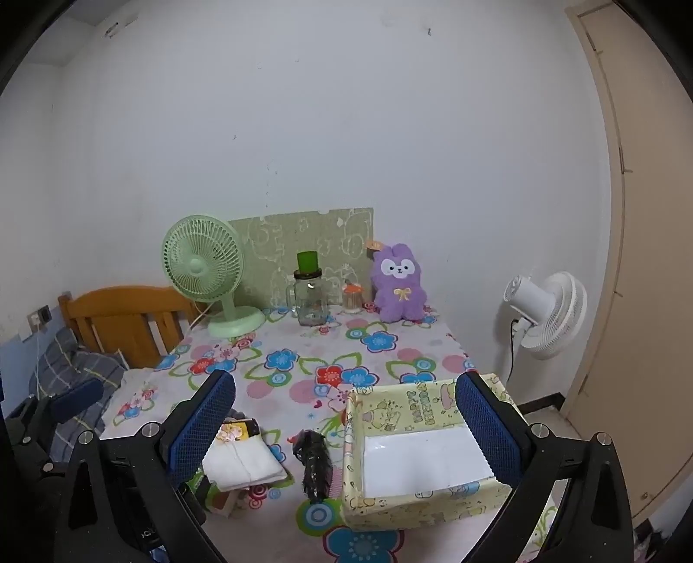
Operator: Tell me the width of the purple plush in the real world.
Robot: 12.0 centimetres
Operator: Which is farther away in this picture, the purple plush or the green desk fan?
Robot: the purple plush
Operator: Tell me the distance from the viewpoint to the flowered cloth.
Robot: 50.6 centimetres
